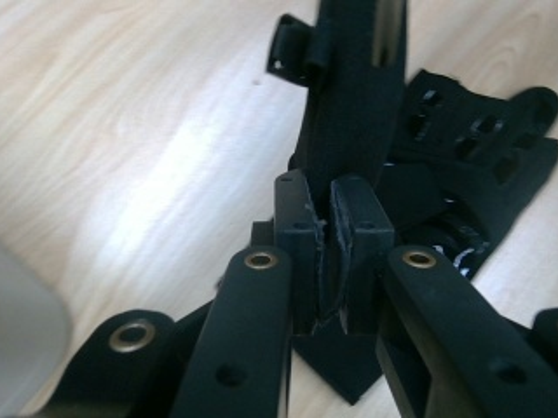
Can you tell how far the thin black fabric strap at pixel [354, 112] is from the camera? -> About 10.6 centimetres.
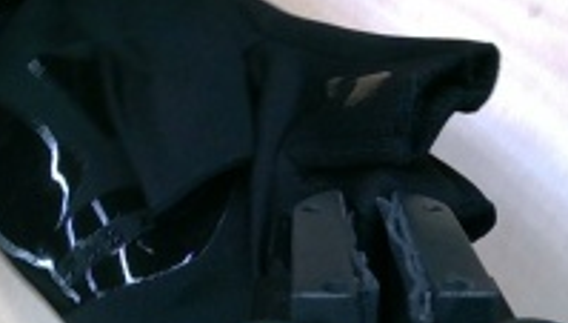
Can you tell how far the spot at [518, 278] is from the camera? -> About 16.4 centimetres.
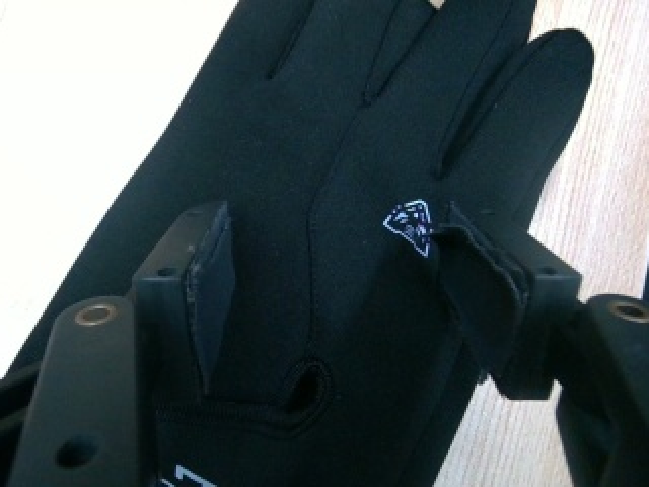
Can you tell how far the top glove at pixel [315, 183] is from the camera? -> About 10.2 centimetres.
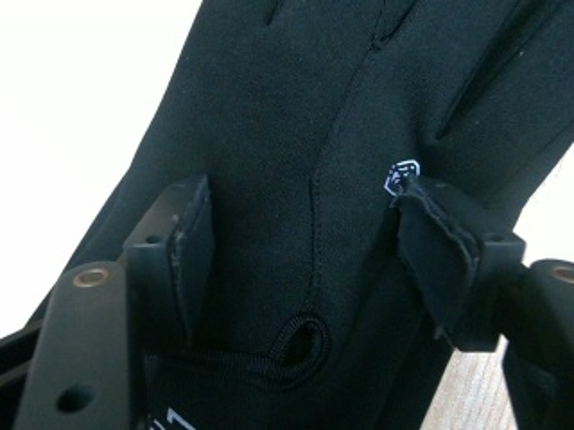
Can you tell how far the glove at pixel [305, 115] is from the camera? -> About 10.0 centimetres.
